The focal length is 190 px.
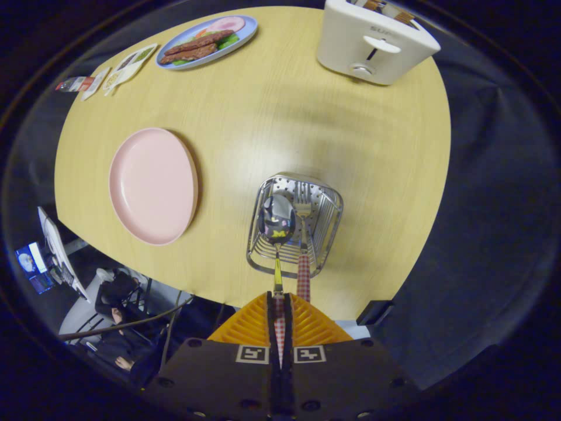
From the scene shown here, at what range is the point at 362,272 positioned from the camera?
0.942 ft

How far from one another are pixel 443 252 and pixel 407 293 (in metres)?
0.117

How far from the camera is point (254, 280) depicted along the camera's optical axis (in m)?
0.299

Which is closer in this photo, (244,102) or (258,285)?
(244,102)

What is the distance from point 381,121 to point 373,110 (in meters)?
0.024

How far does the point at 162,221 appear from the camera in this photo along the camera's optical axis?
27.6 cm

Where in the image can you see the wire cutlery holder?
[295, 225]

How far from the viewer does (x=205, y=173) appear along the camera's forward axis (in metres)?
0.257

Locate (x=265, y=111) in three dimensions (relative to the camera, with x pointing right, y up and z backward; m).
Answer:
(-0.022, 0.158, -0.229)

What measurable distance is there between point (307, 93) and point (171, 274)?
0.436m

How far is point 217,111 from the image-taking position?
231 mm

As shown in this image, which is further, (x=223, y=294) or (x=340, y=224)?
(x=223, y=294)

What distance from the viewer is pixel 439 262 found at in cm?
22.9

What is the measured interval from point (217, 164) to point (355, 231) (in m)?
0.232

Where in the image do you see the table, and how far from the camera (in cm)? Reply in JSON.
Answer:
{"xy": [280, 105], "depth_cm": 22.6}

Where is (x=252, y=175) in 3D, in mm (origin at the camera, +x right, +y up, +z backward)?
(-39, 55, -255)

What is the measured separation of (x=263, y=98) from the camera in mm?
223

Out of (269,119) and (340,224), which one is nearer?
(269,119)

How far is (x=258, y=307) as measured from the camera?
10.8 centimetres
